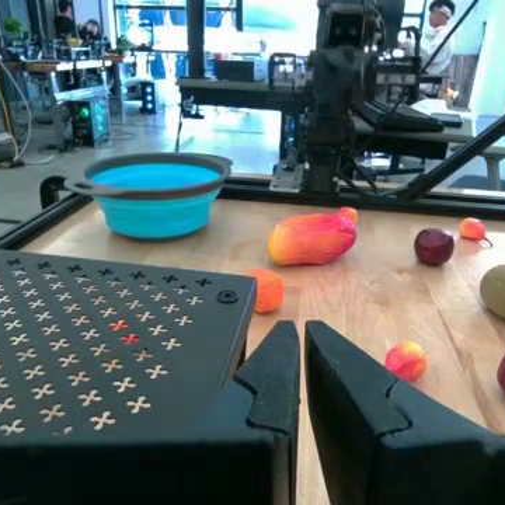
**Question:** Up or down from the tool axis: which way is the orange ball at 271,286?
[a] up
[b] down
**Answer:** b

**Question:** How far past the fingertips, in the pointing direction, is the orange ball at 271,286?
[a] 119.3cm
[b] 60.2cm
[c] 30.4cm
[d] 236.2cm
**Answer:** c

